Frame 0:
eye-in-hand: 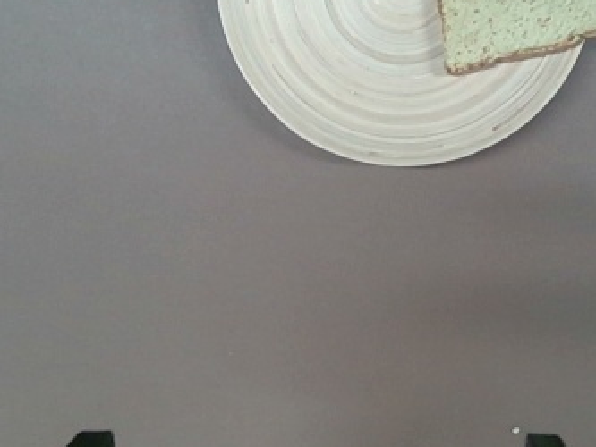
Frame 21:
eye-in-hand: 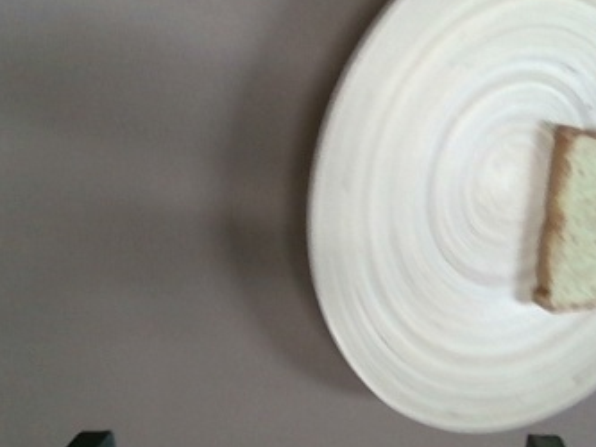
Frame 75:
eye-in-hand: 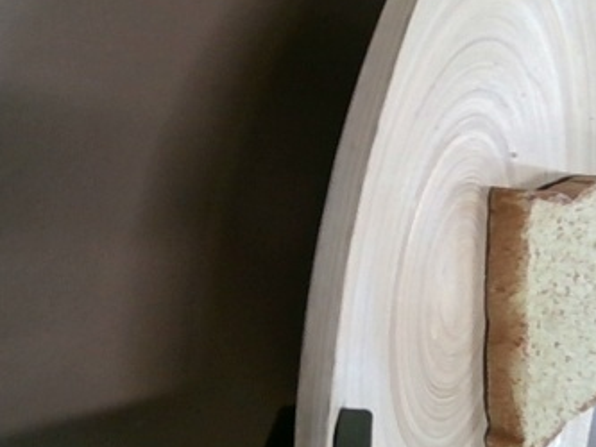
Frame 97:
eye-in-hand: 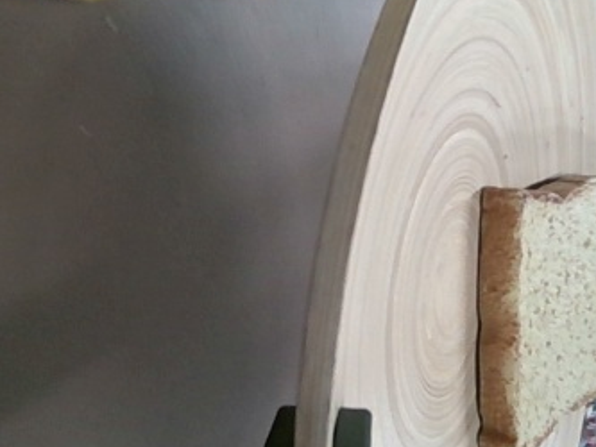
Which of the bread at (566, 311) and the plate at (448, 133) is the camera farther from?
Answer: the bread
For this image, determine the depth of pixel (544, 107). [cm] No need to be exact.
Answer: 28 centimeters
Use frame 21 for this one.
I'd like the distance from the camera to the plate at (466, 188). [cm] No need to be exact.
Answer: 40 centimeters
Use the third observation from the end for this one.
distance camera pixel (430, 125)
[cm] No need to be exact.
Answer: 38 centimeters
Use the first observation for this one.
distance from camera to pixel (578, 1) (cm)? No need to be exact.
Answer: 51 centimeters
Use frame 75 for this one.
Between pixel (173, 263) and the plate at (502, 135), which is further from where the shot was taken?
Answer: the plate at (502, 135)
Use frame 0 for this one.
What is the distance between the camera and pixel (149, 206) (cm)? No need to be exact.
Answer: 64 centimeters
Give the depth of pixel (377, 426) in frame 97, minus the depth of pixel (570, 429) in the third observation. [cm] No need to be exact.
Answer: -14 centimeters
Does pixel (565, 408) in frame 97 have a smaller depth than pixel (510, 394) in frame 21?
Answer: yes
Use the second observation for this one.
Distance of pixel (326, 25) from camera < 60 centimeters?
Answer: yes
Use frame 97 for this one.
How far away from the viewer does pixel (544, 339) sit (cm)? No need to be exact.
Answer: 28 centimeters
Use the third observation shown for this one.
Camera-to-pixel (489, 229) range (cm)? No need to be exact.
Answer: 27 centimeters
